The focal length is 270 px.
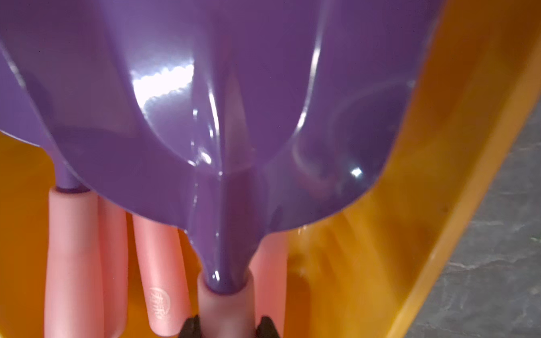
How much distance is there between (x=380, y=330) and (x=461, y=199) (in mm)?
62

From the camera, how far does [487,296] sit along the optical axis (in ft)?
0.67

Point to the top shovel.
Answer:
[180, 70]

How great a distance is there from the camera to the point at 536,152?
0.15 meters

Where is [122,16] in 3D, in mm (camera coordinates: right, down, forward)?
(-28, -27, 48)

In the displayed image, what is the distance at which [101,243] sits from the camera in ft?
0.35

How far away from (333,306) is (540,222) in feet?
0.40

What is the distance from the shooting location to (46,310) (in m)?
0.10

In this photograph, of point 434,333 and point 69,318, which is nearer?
point 69,318

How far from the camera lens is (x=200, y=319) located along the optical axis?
0.255 ft

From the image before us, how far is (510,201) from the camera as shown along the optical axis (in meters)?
0.17

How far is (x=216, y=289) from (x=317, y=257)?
105 mm

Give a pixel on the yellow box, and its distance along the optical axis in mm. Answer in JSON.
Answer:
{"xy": [429, 237], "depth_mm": 89}

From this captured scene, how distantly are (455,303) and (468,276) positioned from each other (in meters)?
0.02

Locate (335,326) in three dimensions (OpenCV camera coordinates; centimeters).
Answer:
(3.3, 7.8, 14.7)

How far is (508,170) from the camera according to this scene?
15.8 cm

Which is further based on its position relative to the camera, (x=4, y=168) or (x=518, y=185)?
(x=518, y=185)

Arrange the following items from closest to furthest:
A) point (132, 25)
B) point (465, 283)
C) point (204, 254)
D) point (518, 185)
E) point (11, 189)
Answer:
point (132, 25)
point (204, 254)
point (11, 189)
point (518, 185)
point (465, 283)

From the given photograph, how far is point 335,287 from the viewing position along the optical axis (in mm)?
151
